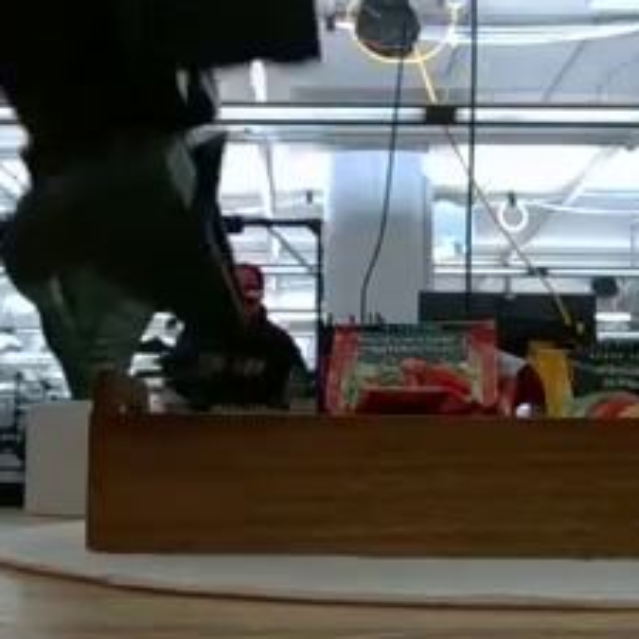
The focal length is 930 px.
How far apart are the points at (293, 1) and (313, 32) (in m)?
0.01
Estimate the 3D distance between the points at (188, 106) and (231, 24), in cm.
12.3
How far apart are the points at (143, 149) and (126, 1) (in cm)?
7.3
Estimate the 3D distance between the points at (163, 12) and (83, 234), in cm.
8.7
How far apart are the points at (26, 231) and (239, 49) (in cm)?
9.7
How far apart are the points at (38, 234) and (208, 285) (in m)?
0.09
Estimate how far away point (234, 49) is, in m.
0.30
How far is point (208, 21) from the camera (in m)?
0.29
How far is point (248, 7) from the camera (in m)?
0.29
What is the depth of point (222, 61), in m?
0.30
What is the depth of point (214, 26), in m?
0.29
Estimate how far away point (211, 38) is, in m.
0.29
